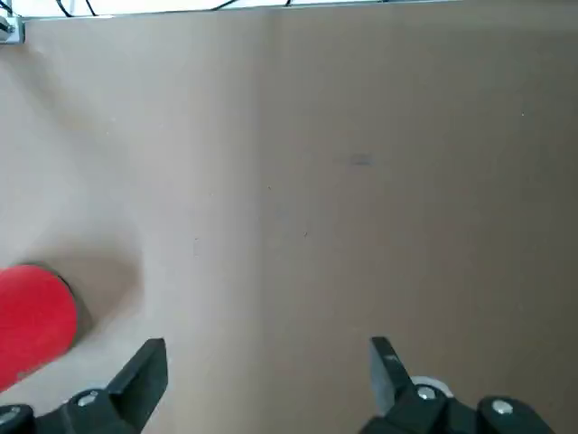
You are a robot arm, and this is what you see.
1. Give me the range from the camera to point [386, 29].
58.1 cm
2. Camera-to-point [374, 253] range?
60.2 cm
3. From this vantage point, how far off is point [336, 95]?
59.0 cm
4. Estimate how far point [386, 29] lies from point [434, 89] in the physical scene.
12.8 cm
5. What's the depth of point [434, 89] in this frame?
58.3 cm
